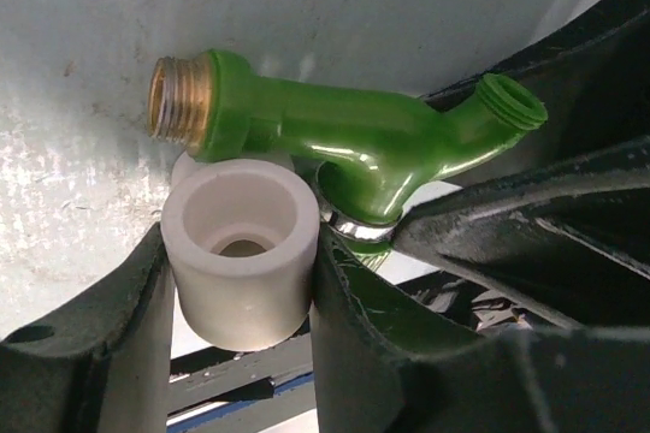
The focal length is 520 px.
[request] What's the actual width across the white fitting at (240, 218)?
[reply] Approx. 31 mm
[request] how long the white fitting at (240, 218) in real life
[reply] Approx. 46 mm
